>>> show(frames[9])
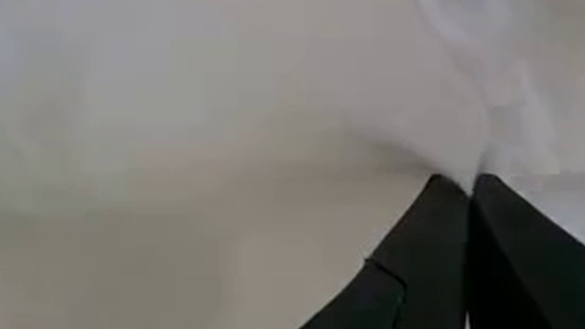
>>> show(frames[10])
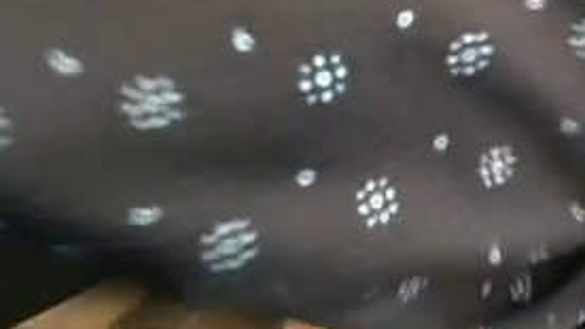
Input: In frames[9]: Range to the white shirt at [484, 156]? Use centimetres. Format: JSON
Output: {"result_cm": 28.2}
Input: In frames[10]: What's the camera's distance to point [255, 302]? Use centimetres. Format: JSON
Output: {"result_cm": 7.6}
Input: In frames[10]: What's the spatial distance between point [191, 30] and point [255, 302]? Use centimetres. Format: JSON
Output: {"result_cm": 2.9}
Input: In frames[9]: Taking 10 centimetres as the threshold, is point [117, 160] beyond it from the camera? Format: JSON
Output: {"result": true}
